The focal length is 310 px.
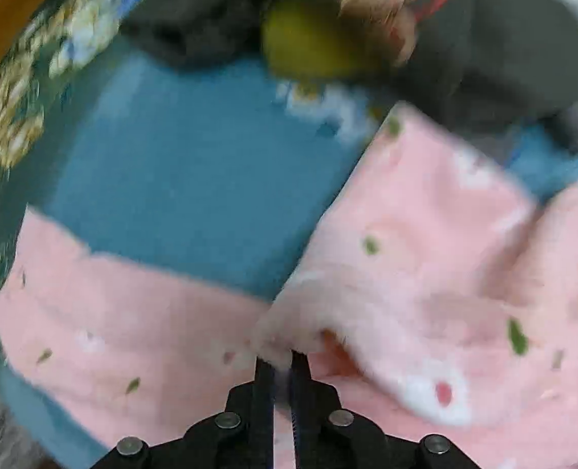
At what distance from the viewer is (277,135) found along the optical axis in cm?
26.0

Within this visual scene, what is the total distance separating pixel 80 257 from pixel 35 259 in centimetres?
7.7

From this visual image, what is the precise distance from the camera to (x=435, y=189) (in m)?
0.193

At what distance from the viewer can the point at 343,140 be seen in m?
0.251

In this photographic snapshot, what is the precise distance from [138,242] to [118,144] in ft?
0.372

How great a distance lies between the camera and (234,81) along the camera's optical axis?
276mm

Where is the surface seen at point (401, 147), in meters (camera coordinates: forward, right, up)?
(0.198, 0.076, 0.060)

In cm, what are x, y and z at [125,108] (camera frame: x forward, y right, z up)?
(29.2, -17.4, 14.3)

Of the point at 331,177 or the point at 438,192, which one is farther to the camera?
the point at 331,177

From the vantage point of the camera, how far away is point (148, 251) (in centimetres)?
25.7

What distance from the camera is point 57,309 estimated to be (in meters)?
0.251

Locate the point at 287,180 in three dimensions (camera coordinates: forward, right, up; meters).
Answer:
(0.252, -0.001, 0.044)

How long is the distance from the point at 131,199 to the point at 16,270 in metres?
0.189

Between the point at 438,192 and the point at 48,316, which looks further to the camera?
the point at 48,316

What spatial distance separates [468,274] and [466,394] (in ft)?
0.258

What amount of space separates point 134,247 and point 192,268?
6.3 cm

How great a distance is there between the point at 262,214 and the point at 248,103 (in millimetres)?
108

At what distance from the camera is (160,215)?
262 mm

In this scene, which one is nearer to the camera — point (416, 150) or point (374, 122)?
point (416, 150)

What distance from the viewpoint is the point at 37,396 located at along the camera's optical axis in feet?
0.816

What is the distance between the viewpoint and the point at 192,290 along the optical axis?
23.3 centimetres
